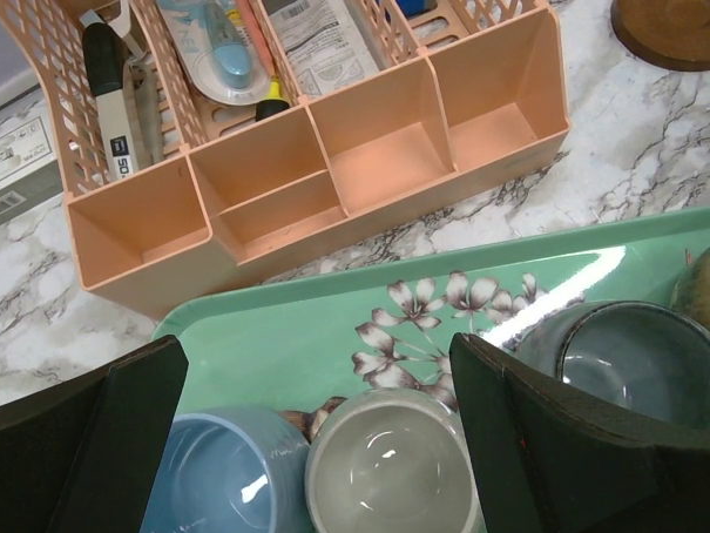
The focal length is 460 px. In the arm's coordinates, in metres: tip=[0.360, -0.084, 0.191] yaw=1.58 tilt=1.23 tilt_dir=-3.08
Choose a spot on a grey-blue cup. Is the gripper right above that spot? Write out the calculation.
Grey-blue cup: pixel (229, 496)
Going straight down, the gripper lands at: (362, 401)
Gap right in the picture ~ -0.089 m
Gap up in the picture ~ -0.059 m
Picture right, in the arm's axes = (cos(yaw), sin(yaw)) = (cos(1.58), sin(1.58)) = (-0.009, 1.000)
Picture up, in the arm's axes = (-sin(yaw), cos(yaw)) = (-1.000, -0.009)
Move = gap right * picture right + gap up * picture up = -0.089 * (-0.009, 1.000) + (-0.059) * (-1.000, -0.009) = (0.060, -0.088) m
Goal = tip + move = (0.360, -0.084) + (0.060, -0.088) = (0.420, -0.172) m
Length of the move = sqrt(0.060**2 + (-0.088)**2) = 0.107 m
Lined up (within 0.02 m)? 0.107 >= 0.02, so no
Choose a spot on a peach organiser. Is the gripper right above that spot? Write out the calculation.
Peach organiser: pixel (464, 116)
Going straight down, the gripper lands at: (362, 401)
Gap right in the picture ~ 0.087 m
Gap up in the picture ~ 0.211 m
Picture right, in the arm's axes = (cos(yaw), sin(yaw)) = (cos(1.58), sin(1.58)) = (-0.009, 1.000)
Picture up, in the arm's axes = (-sin(yaw), cos(yaw)) = (-1.000, -0.009)
Move = gap right * picture right + gap up * picture up = 0.087 * (-0.009, 1.000) + 0.211 * (-1.000, -0.009) = (-0.212, 0.085) m
Goal = tip + move = (0.360, -0.084) + (-0.212, 0.085) = (0.148, 0.001) m
Length of the move = sqrt((-0.212)**2 + 0.085**2) = 0.228 m
Lined up (within 0.02 m)? 0.228 >= 0.02, so no
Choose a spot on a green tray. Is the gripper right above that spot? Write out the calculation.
Green tray: pixel (291, 345)
Going straight down, the gripper lands at: (362, 401)
Gap right in the picture ~ -0.049 m
Gap up in the picture ~ 0.039 m
Picture right, in the arm's axes = (cos(yaw), sin(yaw)) = (cos(1.58), sin(1.58)) = (-0.009, 1.000)
Picture up, in the arm's axes = (-sin(yaw), cos(yaw)) = (-1.000, -0.009)
Move = gap right * picture right + gap up * picture up = -0.049 * (-0.009, 1.000) + 0.039 * (-1.000, -0.009) = (-0.039, -0.049) m
Goal = tip + move = (0.360, -0.084) + (-0.039, -0.049) = (0.321, -0.133) m
Length of the move = sqrt((-0.039)**2 + (-0.049)**2) = 0.063 m
Lined up (within 0.02 m)? 0.063 >= 0.02, so no
